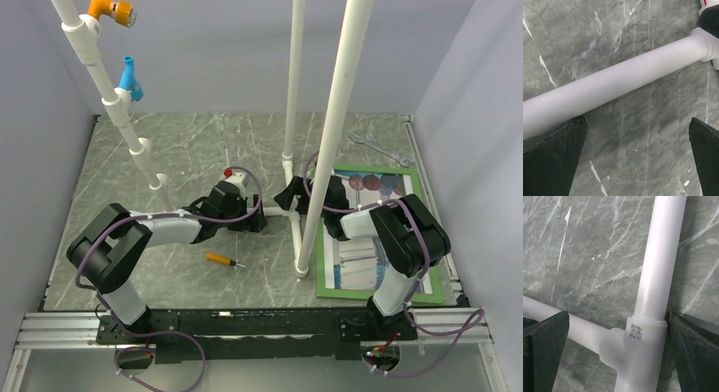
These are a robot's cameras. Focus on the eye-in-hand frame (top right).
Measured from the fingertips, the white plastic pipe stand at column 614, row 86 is 0.036m away.
